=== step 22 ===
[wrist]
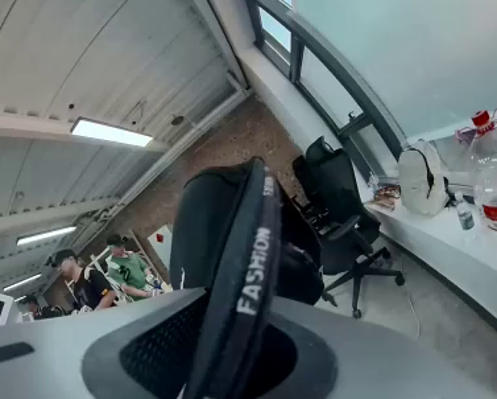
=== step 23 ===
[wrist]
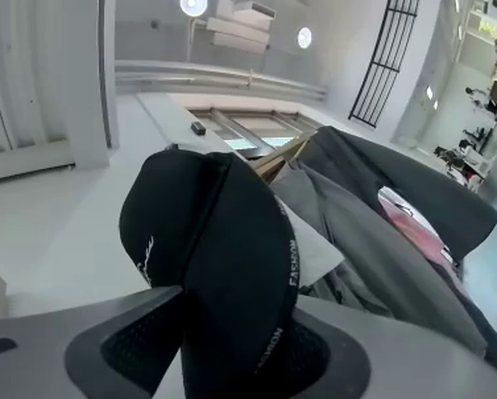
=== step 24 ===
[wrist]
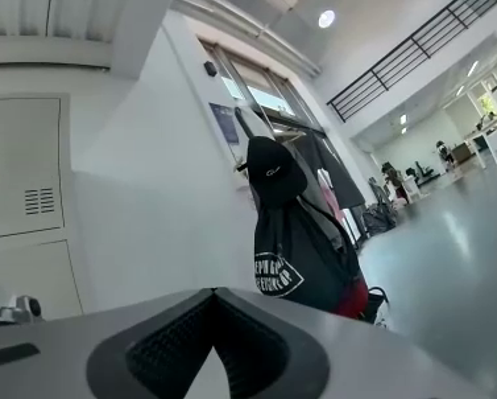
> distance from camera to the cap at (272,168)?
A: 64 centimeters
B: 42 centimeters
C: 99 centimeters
A
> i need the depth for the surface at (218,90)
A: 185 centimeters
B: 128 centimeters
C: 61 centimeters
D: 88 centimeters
A
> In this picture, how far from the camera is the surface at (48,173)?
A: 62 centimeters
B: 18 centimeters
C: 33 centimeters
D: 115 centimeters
C
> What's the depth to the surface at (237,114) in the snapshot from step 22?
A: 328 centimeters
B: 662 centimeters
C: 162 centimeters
A
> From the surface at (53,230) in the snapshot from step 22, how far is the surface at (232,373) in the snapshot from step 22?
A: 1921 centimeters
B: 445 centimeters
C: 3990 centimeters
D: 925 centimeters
B
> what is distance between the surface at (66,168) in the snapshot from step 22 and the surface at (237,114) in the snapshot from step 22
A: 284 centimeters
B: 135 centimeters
A
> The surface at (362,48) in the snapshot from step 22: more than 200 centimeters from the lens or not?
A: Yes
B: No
B
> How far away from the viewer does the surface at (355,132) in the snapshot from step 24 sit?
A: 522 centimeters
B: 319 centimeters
A
